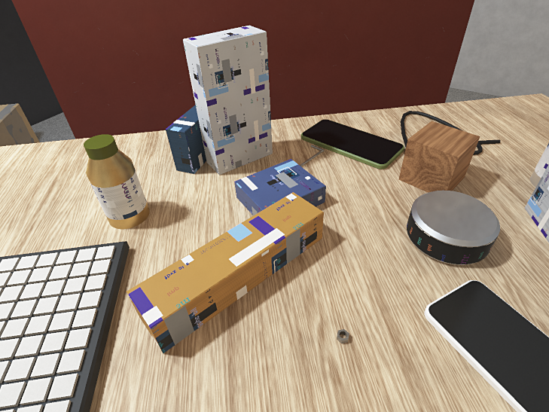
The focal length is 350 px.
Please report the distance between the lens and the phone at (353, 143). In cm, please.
about 52.2 cm
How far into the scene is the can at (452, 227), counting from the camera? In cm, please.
about 34.4 cm
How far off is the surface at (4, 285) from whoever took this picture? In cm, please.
about 33.7 cm
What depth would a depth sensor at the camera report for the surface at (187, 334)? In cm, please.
about 30.5 cm
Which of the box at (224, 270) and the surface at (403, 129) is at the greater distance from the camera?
the surface at (403, 129)
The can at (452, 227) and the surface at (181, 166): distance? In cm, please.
about 34.9 cm
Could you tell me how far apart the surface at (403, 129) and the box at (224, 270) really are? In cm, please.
about 39.0 cm
